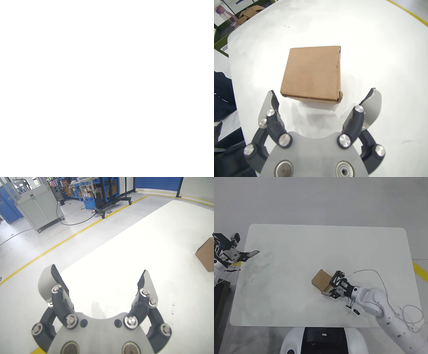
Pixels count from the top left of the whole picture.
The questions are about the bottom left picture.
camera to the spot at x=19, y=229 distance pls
About 290.2 centimetres.
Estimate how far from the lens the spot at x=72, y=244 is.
About 151.9 centimetres.
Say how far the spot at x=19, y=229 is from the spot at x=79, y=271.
About 438.4 centimetres.
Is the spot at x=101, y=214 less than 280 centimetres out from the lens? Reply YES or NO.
YES.
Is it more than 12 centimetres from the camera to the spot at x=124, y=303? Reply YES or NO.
YES.
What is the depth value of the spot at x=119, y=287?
About 25.7 centimetres.
